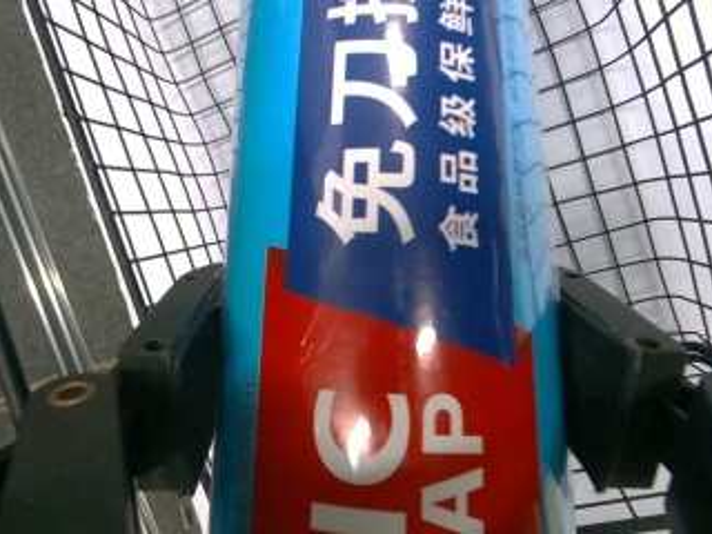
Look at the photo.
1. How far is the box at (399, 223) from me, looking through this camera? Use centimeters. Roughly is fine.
6 centimeters
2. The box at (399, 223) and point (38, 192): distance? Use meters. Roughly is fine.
1.06 meters
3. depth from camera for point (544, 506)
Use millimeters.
64 millimeters
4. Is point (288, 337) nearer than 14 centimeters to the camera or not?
yes
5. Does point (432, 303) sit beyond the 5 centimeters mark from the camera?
yes
